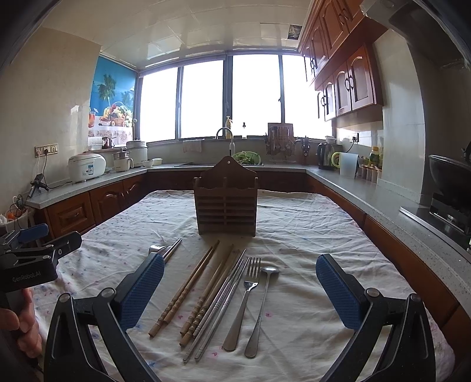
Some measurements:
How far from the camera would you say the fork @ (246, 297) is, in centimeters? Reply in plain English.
Seen from the camera, the fork @ (246, 297) lies at a depth of 23.7 centimeters.
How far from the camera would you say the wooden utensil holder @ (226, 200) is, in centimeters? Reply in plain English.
Seen from the camera, the wooden utensil holder @ (226, 200) lies at a depth of 41.1 centimeters.
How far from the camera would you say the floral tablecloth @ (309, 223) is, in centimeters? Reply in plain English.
Seen from the camera, the floral tablecloth @ (309, 223) lies at a depth of 48.0 centimeters.
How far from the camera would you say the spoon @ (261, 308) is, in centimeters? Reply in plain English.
Seen from the camera, the spoon @ (261, 308) lies at a depth of 21.5 centimeters.
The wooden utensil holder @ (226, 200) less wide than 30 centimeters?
yes
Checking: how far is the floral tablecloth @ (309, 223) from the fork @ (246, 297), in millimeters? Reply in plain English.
The Euclidean distance from the floral tablecloth @ (309, 223) to the fork @ (246, 297) measures 316 millimeters.
